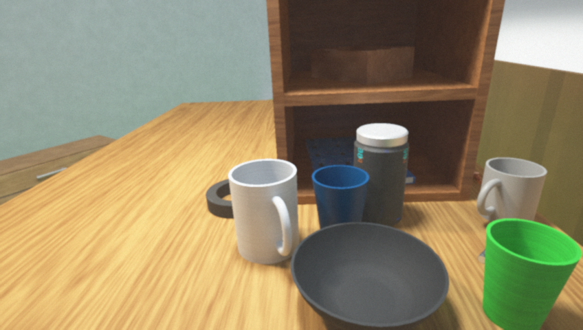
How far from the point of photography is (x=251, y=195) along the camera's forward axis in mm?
376

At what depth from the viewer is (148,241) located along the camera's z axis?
0.469 metres

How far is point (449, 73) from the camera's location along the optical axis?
0.556 meters

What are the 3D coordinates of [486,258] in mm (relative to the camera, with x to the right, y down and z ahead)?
(184, 89, 308)

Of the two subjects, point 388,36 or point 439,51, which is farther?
point 388,36

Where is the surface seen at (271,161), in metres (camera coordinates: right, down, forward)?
(-0.027, -0.004, 0.445)

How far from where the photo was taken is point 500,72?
1.070 m

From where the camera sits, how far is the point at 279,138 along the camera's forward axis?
0.505 metres

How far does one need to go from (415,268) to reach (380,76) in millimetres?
322

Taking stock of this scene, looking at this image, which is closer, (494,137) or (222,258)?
(222,258)

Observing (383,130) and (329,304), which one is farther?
(383,130)

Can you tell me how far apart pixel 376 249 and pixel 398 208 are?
0.096 meters

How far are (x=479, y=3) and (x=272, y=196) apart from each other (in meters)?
0.394

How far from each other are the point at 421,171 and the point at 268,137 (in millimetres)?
439

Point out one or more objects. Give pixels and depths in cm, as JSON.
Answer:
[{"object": "mug", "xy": [510, 189], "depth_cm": 44.4}, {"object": "bowl", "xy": [369, 276], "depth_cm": 37.6}, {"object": "cup", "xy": [524, 279], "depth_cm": 27.5}]

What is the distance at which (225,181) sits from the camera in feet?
1.936

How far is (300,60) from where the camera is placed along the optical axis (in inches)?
29.56

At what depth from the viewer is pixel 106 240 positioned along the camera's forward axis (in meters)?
0.476
